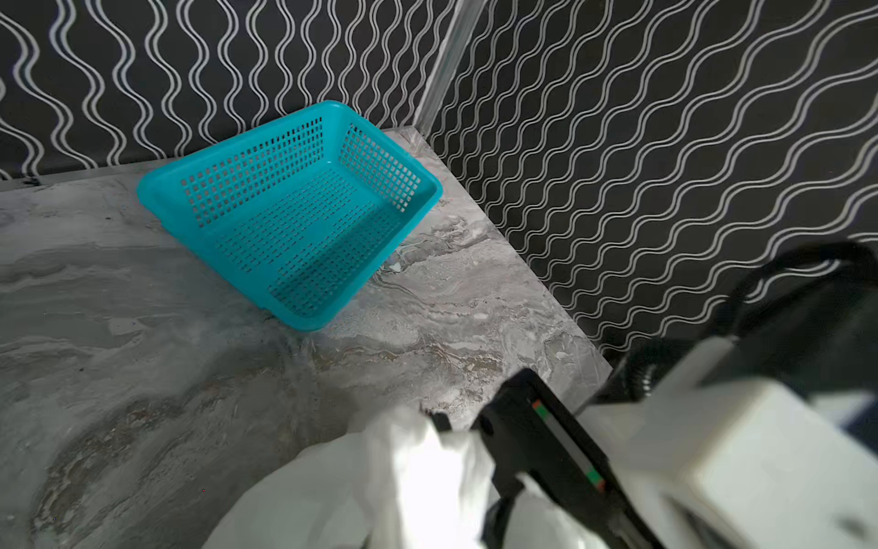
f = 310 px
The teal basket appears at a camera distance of 529 mm.
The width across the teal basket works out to 262 mm.
